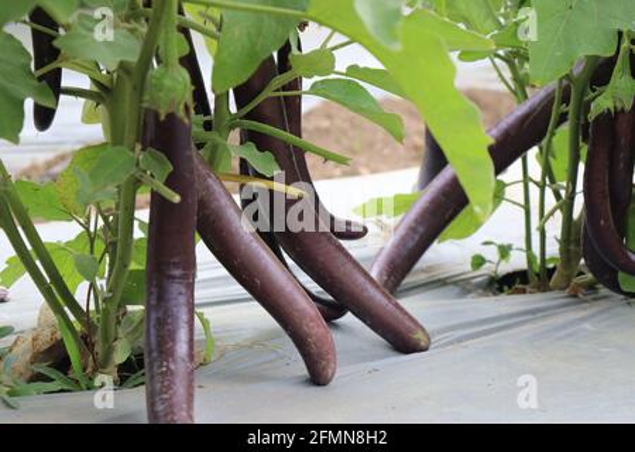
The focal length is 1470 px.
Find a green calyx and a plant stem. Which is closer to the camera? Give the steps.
Green calyx: at (168, 91), depth ≈ 115.7 cm
Plant stem: at (572, 181), depth ≈ 178.2 cm
Compare the depths: 115.7 < 178.2
Closer to the camera: green calyx
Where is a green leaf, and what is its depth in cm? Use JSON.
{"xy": [359, 103], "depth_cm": 134.0}
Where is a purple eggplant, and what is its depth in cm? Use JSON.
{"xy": [171, 277], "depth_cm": 122.9}
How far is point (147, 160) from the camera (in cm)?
118.0
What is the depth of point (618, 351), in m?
1.55
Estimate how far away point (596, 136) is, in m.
1.68
